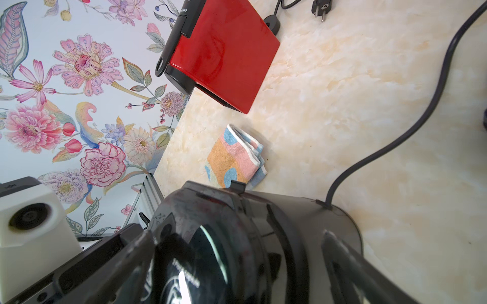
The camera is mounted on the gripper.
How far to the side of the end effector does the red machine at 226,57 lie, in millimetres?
left by 26

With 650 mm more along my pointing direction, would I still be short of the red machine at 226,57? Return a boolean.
false

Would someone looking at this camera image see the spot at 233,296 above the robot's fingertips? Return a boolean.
false

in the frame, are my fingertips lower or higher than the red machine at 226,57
lower

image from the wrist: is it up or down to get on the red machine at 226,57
up

